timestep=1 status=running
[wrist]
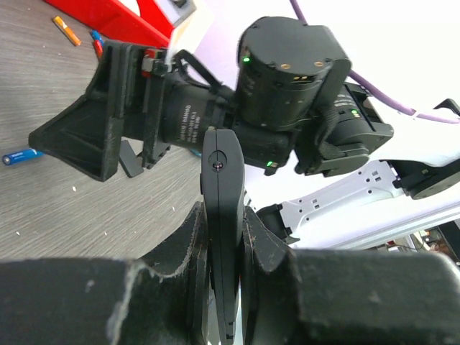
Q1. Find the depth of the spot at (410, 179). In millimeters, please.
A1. The estimated depth of the spot at (410, 179) from the camera is 401 mm.

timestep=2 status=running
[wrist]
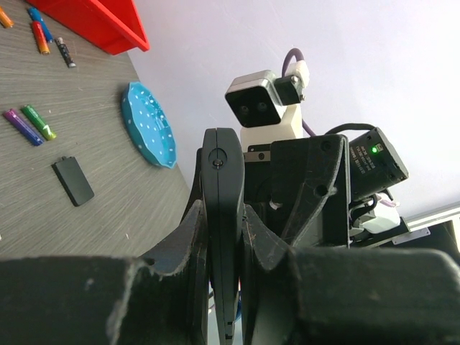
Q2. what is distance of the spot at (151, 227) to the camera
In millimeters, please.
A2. Measured from the camera, the spot at (151, 227) is 489 mm away.

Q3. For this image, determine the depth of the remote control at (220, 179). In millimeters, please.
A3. Along the camera's viewing axis, the remote control at (220, 179) is 92 mm out.

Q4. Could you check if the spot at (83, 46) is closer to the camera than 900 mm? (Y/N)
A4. Y.

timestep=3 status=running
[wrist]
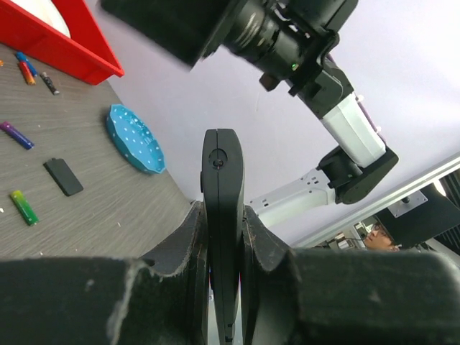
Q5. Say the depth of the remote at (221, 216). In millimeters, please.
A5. The camera sees the remote at (221, 216) at a depth of 93 mm.

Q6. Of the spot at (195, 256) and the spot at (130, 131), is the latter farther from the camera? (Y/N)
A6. Y.

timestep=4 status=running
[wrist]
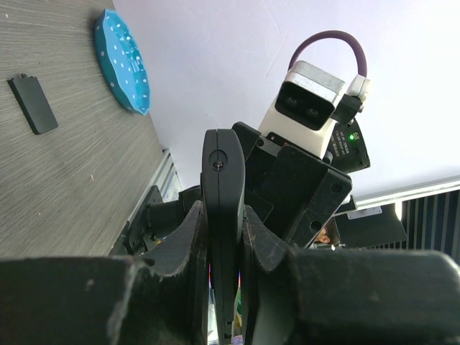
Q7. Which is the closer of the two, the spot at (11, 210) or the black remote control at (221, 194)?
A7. In the comparison between the spot at (11, 210) and the black remote control at (221, 194), the closer to the camera is the black remote control at (221, 194).

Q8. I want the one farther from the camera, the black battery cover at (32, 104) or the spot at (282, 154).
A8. Ranking the black battery cover at (32, 104) and the spot at (282, 154) by depth, the farther comes out as the black battery cover at (32, 104).

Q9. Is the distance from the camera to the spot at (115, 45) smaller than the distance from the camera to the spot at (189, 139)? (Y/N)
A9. Y.

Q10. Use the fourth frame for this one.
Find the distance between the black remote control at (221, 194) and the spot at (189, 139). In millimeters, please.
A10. The spot at (189, 139) lies at a distance from the black remote control at (221, 194) of about 702 mm.

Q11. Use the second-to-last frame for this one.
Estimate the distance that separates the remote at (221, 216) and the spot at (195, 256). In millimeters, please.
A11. The remote at (221, 216) and the spot at (195, 256) sit about 20 mm from each other.

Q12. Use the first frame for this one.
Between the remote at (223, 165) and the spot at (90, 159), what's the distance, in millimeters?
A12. The distance from the remote at (223, 165) to the spot at (90, 159) is 168 mm.

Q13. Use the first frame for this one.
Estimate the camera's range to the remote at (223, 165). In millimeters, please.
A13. The distance from the camera to the remote at (223, 165) is 93 mm.

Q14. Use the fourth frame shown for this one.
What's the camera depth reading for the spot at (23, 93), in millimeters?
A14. The spot at (23, 93) lies at roughly 276 mm from the camera.

